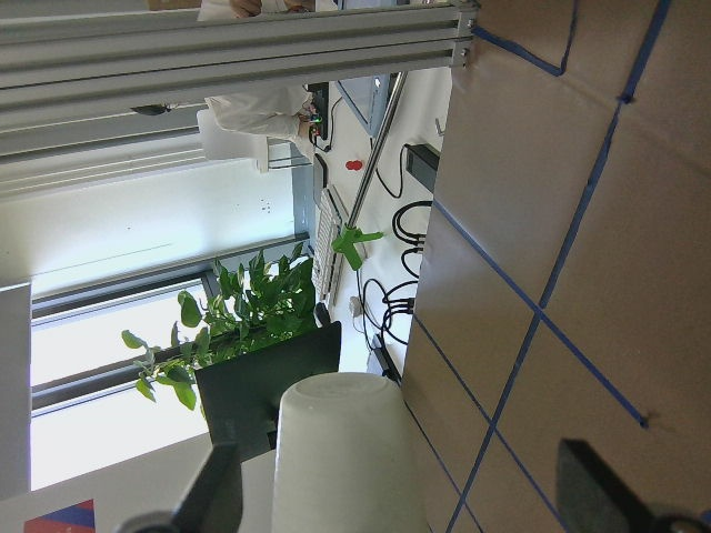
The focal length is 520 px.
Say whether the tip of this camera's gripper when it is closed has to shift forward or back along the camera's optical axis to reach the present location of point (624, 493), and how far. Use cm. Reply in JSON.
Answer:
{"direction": "back", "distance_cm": 4.6}

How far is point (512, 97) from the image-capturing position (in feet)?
1.777

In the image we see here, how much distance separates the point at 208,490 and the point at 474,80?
0.566 metres

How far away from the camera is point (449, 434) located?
89.5cm

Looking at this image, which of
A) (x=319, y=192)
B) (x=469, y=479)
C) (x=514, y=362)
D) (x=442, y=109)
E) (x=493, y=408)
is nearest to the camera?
(x=514, y=362)

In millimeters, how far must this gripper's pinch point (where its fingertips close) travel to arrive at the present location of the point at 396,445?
110

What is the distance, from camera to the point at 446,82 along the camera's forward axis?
76.9 centimetres

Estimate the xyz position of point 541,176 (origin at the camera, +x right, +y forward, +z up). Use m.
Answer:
(0.189, 0.532, 0.093)

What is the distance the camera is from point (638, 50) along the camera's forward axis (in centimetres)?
40.0

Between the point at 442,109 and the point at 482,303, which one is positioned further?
the point at 442,109

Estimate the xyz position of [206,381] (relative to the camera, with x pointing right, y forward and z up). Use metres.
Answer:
(-0.299, 1.018, -0.226)

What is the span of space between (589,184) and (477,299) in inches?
10.23

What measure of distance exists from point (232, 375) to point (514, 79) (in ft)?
2.555

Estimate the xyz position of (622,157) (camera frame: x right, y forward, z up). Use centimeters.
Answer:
(22.5, 43.8, 9.3)

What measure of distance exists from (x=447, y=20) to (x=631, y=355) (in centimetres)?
38.3

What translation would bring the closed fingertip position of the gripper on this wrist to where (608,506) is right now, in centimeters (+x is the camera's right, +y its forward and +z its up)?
(4.4, -4.5, 0.4)

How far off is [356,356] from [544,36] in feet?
3.765

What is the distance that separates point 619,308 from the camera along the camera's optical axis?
1.578 ft

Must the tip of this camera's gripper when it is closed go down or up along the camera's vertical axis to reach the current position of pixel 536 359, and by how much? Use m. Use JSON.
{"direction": "down", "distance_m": 0.053}

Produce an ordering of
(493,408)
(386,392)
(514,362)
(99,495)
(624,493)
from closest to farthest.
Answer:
(624,493) < (386,392) < (514,362) < (493,408) < (99,495)

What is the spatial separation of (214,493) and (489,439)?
2.365 feet

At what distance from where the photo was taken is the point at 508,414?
706 mm

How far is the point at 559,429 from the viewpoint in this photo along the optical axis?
0.611 meters

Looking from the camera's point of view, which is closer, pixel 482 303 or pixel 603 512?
pixel 603 512

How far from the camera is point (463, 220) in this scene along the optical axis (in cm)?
68.5

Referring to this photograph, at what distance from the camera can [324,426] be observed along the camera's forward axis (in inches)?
10.14

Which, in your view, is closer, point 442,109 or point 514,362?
point 514,362
